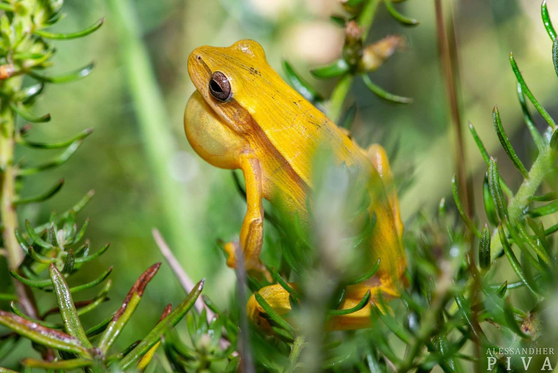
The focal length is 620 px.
Operator: If you measured from the camera, would point <382, 223> or the green needle-like leaf @ <126, 309> be closer? Tell me briefly.
Robot: Looks like the green needle-like leaf @ <126, 309>.
Operator: is point <353, 57> further away than 1.5 inches from cam
Robot: Yes.
Operator: Range to point <17, 136>? Answer in a sentence.
Robot: It's 2.9 inches away.
